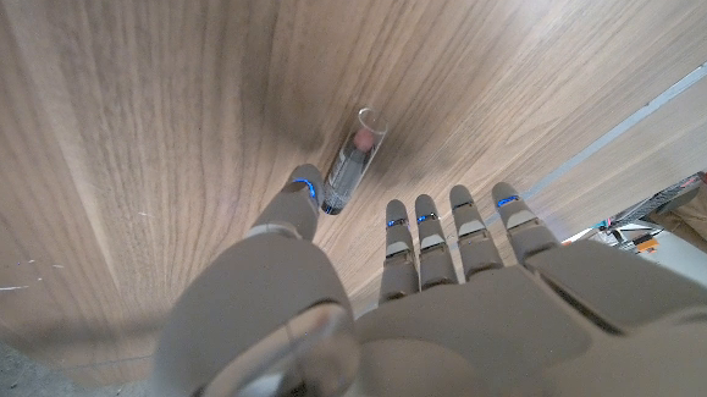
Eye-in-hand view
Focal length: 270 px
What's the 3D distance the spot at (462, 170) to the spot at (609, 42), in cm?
approx. 10.8 cm
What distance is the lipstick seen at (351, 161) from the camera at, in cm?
approx. 16.4 cm
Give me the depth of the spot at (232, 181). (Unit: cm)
approx. 18.0 cm
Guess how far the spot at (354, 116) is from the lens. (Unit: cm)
approx. 15.9 cm
